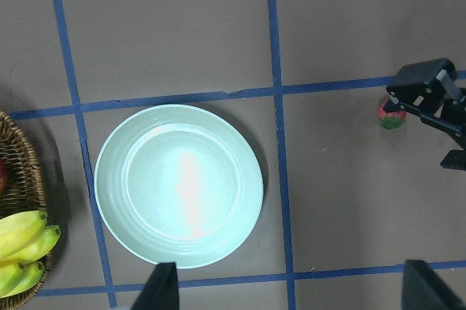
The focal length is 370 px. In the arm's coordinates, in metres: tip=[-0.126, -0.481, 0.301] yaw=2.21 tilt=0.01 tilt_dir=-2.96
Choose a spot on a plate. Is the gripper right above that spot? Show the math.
Plate: pixel (178, 183)
Where the gripper would land: (277, 161)
Gap right in the picture ~ -0.119 m
Gap up in the picture ~ -0.025 m
Picture right, in the arm's axes = (cos(yaw), sin(yaw)) = (cos(2.21), sin(2.21)) = (-0.597, 0.803)
Picture up, in the arm's axes = (-sin(yaw), cos(yaw)) = (-0.803, -0.597)
Move = gap right * picture right + gap up * picture up = -0.119 * (-0.597, 0.803) + (-0.025) * (-0.803, -0.597) = (0.091, -0.081) m
New position = tip + move = (-0.126, -0.481) + (0.091, -0.081) = (-0.035, -0.562) m
Distance to move = sqrt(0.091**2 + (-0.081)**2) = 0.122 m
Lined up (within 0.02 m)? 0.122 >= 0.02, so no
